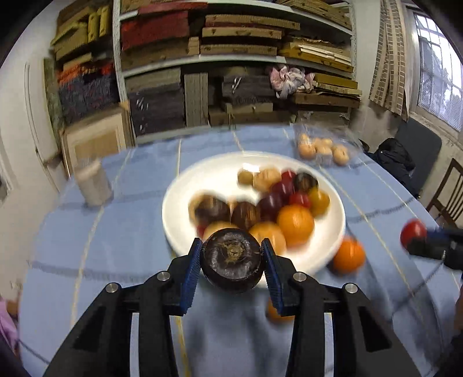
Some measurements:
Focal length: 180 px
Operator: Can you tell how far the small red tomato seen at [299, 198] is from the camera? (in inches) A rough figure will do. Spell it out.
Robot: nine inches
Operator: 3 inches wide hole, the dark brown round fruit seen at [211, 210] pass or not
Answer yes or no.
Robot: yes
